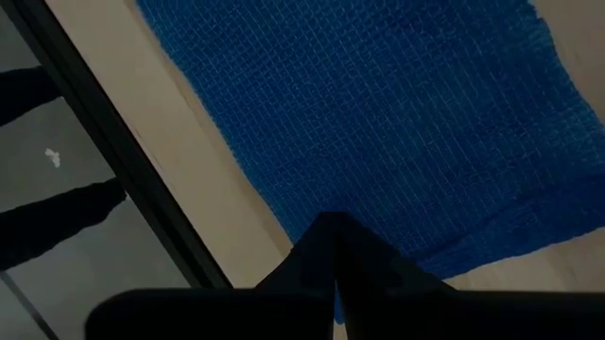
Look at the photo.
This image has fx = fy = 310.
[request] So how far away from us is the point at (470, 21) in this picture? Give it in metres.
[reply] 0.084
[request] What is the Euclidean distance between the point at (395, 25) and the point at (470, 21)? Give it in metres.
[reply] 0.020
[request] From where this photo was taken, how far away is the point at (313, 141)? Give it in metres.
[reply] 0.106
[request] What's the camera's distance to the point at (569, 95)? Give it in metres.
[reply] 0.083
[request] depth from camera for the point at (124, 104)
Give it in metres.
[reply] 0.123
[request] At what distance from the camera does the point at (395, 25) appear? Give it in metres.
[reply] 0.090
